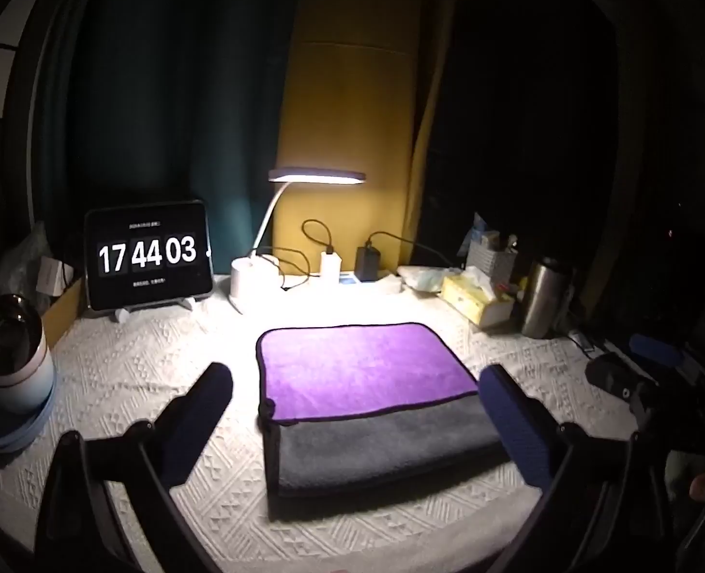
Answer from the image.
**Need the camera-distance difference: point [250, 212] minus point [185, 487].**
35.3 cm

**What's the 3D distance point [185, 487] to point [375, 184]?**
57.4 cm

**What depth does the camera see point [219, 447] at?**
25.6 cm

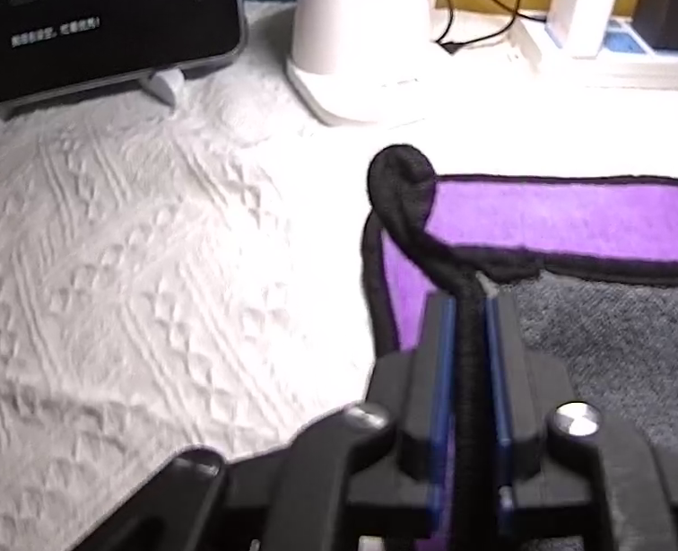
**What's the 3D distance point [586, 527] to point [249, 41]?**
36.9 cm

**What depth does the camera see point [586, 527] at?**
6.8 cm

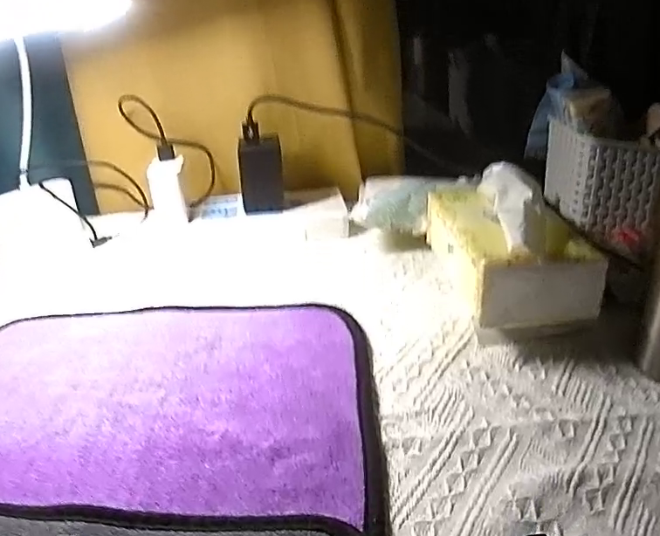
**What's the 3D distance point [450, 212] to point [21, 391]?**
32.5 cm

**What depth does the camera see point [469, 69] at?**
52.3 cm

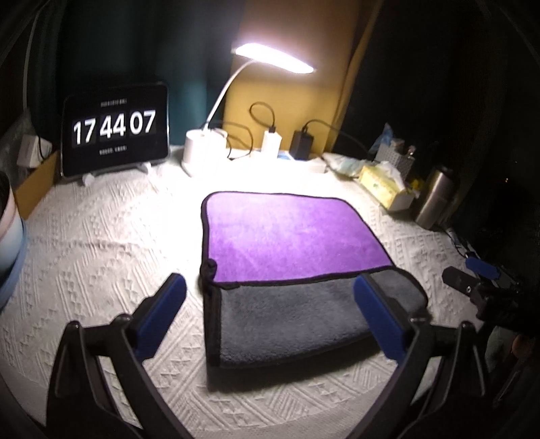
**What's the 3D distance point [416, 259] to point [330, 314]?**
25.7 cm

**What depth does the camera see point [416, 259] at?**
32.8 cm

